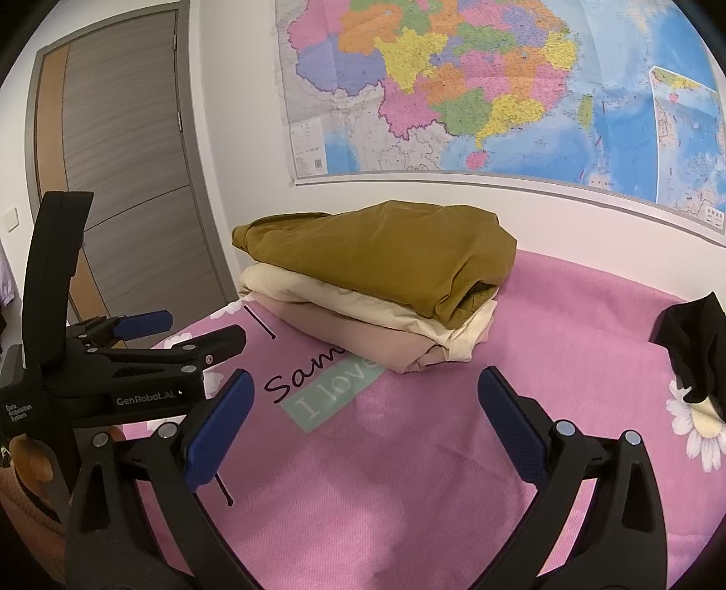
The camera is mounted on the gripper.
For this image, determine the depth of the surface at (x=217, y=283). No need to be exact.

1372 millimetres.

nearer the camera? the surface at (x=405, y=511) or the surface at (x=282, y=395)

The surface at (x=405, y=511).

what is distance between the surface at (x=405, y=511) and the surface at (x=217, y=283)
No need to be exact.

1495 millimetres.

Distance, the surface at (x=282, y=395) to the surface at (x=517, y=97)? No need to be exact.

454 millimetres.

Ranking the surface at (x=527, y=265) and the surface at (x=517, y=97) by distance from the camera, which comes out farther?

The surface at (x=527, y=265).

